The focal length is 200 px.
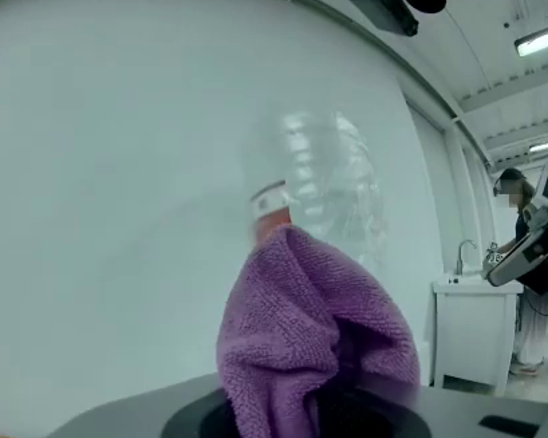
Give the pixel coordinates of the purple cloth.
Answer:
(308, 332)

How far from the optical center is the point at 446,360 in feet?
2.67

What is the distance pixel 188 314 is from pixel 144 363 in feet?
0.56

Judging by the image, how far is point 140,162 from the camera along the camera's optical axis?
19.72 inches

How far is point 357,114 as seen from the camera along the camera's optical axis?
3.275ft

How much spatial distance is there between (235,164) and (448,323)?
4.745 feet

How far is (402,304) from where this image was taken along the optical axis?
81.9cm

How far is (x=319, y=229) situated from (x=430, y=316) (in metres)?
1.24

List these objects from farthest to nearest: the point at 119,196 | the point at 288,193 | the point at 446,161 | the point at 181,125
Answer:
the point at 446,161 → the point at 181,125 → the point at 119,196 → the point at 288,193

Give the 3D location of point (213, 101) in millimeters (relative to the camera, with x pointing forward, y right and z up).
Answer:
(648, -202, 400)

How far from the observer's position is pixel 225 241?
54.2 centimetres

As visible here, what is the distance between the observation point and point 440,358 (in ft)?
2.79

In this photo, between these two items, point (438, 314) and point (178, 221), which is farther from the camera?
point (438, 314)

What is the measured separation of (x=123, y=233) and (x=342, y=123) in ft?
1.79

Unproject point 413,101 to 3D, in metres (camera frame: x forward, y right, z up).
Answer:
(1.960, 1.557, 1.447)

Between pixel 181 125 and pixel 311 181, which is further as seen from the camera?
pixel 181 125

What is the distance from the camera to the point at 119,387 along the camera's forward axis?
31.7 cm

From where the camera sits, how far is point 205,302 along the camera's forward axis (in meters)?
0.47
